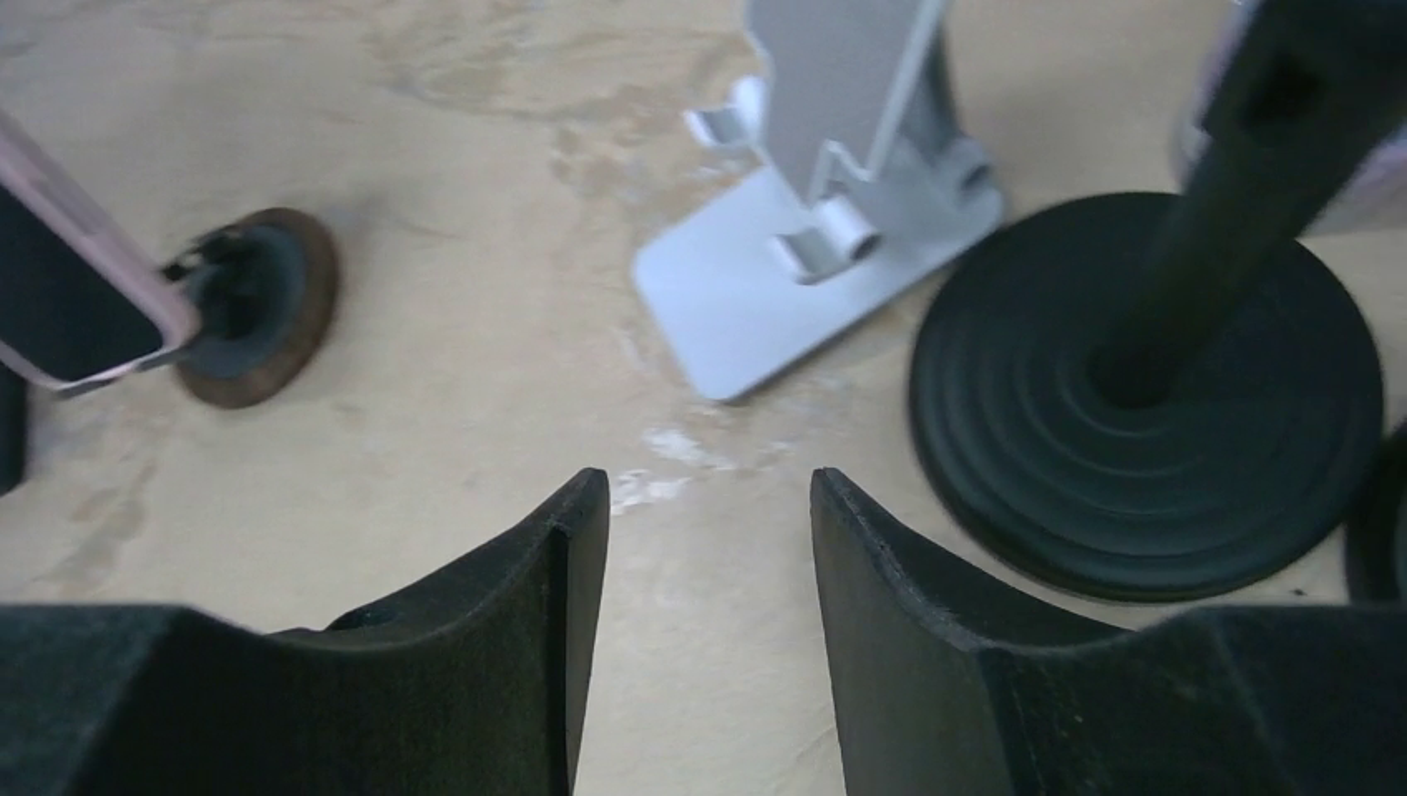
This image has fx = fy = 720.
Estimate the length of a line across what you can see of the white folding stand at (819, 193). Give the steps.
Physical size ~ 7.7 cm
Opposite edges: (745, 78), (888, 301)
Size in the image = sqrt((888 - 745)**2 + (301 - 78)**2) = 265 px
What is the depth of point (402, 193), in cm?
30.9
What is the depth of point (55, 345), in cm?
25.2
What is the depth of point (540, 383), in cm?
26.1
